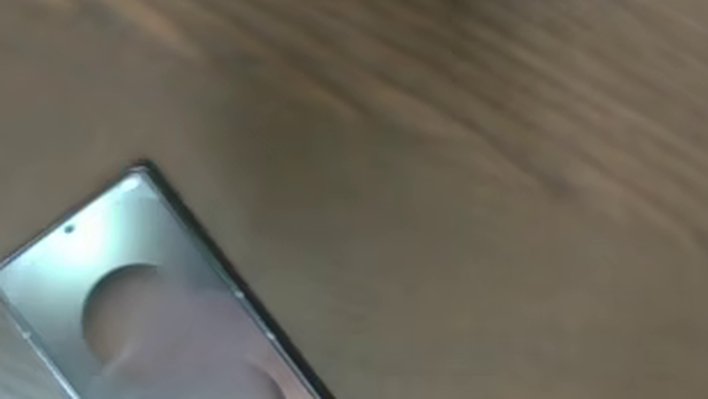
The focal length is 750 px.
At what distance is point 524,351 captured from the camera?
13.37 inches

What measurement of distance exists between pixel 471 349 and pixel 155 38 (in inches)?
7.64

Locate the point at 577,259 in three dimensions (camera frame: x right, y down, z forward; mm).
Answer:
(102, 28, 350)

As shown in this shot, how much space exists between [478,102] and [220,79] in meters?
0.117

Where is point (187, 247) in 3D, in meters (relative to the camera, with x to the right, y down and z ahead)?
(-0.069, 0.020, 0.304)

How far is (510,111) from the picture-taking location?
0.353 metres

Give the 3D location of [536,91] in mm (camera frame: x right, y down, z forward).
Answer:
(84, -50, 357)

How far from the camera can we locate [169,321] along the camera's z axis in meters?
0.300

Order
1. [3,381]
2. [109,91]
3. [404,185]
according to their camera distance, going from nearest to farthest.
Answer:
[3,381]
[109,91]
[404,185]

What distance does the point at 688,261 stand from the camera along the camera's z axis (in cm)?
36.2

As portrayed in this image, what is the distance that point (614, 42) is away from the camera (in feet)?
1.207

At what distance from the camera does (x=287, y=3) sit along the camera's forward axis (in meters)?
0.337

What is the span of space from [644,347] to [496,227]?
90mm

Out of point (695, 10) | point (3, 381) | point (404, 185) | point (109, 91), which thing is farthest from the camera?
point (695, 10)

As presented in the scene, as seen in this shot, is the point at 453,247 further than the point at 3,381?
Yes

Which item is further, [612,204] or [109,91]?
[612,204]

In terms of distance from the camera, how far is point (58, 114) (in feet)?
1.019

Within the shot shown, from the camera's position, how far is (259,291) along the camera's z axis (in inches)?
12.54

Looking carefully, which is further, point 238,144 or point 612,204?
point 612,204

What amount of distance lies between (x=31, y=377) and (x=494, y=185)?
217 mm

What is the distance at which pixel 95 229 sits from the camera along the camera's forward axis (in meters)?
0.298

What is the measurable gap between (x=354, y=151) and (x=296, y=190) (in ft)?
0.103

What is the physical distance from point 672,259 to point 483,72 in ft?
0.412
